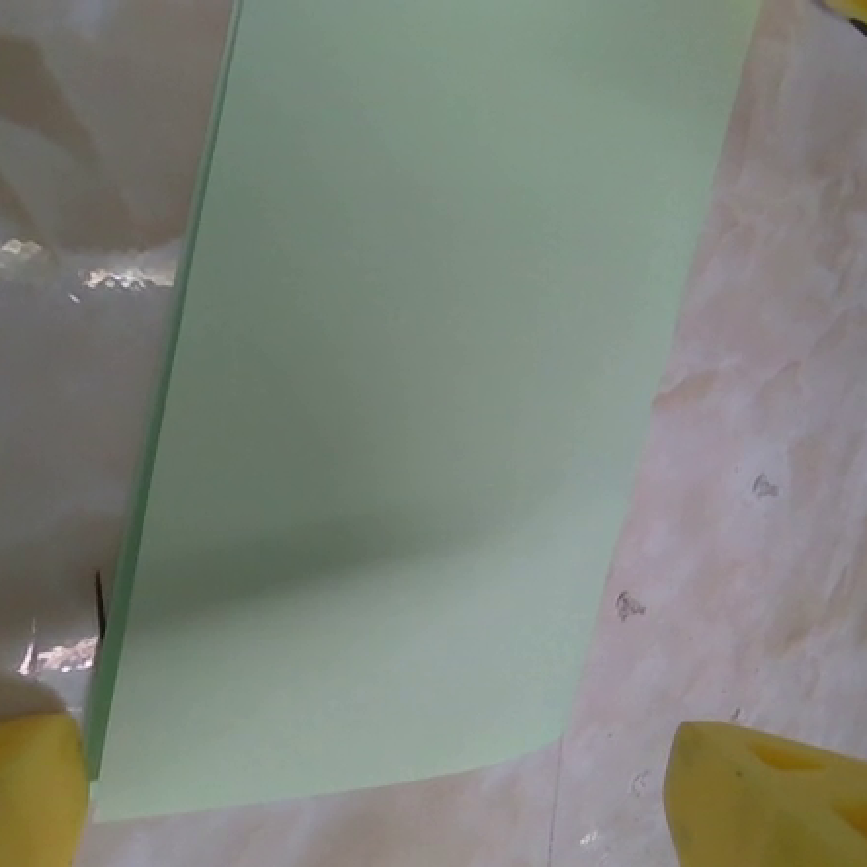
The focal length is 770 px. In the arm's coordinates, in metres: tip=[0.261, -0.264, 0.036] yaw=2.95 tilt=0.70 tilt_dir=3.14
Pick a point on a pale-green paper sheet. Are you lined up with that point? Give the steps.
Pale-green paper sheet: pixel (452, 213)
Where the gripper would land if it went straight down: (277, 672)
Error right in the image ≈ 0.031 m
Error up in the image ≈ 0.063 m
Image right, in the arm's axes = (cos(yaw), sin(yaw)) = (cos(2.95), sin(2.95)) = (-0.982, 0.190)
Image up, in the arm's axes = (-sin(yaw), cos(yaw)) = (-0.190, -0.982)
Move = error right * image right + error up * image up = 0.031 * (-0.982, 0.190) + 0.063 * (-0.190, -0.982) = (-0.042, -0.056) m
New position = tip + move = (0.261, -0.264) + (-0.042, -0.056) = (0.219, -0.320) m
Length of the move = sqrt((-0.042)^2 + (-0.056)^2) = 0.070 m
Lined up (within 0.02 m)? 0.070 >= 0.02, so no
